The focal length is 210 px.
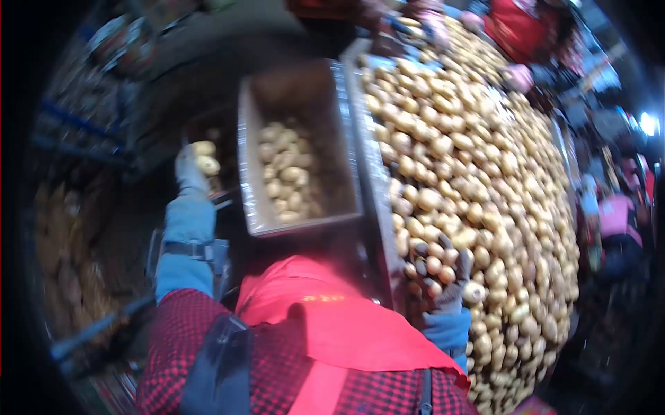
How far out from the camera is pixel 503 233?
1.260 ft

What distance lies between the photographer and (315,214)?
0.614m

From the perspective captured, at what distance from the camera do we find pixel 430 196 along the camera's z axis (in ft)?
1.493

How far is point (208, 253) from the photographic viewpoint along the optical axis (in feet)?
1.074

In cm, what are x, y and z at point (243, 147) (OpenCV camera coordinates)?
(-22.6, -14.8, 42.6)

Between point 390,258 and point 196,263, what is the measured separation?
368mm

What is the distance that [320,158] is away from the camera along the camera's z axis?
65.6 centimetres

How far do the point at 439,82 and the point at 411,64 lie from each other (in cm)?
11.7

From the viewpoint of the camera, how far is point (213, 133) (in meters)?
0.569

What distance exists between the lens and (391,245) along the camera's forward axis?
1.385ft

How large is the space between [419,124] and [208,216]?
0.478 meters

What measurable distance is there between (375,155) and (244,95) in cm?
34.9

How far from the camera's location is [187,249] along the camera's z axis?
286 mm

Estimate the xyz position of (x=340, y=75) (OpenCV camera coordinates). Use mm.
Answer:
(-10, -335, 438)

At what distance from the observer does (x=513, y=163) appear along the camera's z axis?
47.1cm

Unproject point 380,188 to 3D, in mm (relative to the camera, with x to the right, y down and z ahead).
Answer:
(73, -51, 427)

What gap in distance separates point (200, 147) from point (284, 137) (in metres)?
0.265
